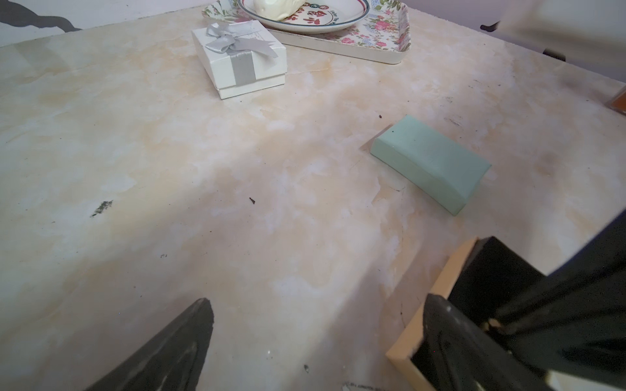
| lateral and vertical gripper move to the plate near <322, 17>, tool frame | Right 12 mm and up 156 mm |
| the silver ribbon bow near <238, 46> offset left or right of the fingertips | Left 73 mm |
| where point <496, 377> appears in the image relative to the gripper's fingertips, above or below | Below |
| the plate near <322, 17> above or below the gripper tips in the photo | Above |
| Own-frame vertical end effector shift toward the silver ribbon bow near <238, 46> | Up |
